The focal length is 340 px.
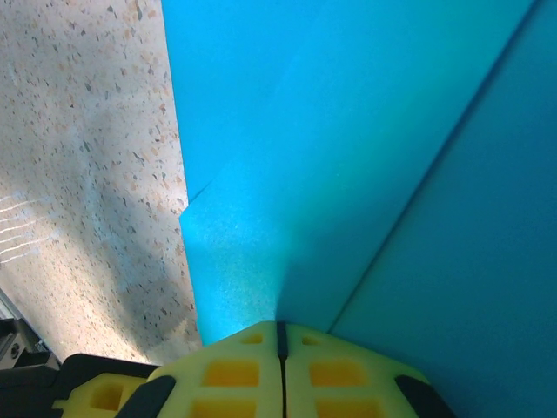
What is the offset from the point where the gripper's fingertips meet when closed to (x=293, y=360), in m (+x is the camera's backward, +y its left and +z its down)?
(0.026, -0.001, -0.005)

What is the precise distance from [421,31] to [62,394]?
0.144 metres

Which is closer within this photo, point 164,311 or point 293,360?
point 293,360

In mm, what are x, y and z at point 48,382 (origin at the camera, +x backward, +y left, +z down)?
(-116, 79, 58)

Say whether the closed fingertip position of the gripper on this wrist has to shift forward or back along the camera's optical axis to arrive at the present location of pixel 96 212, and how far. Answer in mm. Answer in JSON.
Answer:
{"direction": "forward", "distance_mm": 61}

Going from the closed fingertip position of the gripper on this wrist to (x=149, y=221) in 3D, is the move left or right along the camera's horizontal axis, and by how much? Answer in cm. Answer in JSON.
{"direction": "left", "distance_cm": 4.9}

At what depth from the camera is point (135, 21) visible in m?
0.090

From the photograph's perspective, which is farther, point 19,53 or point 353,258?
point 19,53

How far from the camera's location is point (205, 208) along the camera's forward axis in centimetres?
9.7

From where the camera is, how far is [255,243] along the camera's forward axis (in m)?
0.089

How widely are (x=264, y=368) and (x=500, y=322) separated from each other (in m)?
0.042

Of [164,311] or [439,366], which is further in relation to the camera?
[164,311]

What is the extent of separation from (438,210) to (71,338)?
324 millimetres

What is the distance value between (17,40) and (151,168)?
0.100m

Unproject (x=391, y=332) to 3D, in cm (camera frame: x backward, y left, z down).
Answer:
(-7.1, -2.3, 2.5)

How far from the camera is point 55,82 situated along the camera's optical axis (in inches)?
5.32

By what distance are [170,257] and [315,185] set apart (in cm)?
7.2

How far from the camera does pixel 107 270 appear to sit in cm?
17.0

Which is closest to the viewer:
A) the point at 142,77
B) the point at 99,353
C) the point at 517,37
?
the point at 517,37

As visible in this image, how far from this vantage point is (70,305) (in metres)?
0.248

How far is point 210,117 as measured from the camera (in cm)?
8.3

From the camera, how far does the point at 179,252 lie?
11.6 centimetres

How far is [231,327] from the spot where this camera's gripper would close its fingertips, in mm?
24

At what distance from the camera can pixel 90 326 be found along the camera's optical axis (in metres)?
0.232

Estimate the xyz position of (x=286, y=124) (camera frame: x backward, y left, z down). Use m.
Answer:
(-0.070, -0.001, -0.018)

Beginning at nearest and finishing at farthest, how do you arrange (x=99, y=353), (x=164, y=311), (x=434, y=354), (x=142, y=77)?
1. (x=434, y=354)
2. (x=142, y=77)
3. (x=164, y=311)
4. (x=99, y=353)

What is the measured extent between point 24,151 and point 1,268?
0.323 m
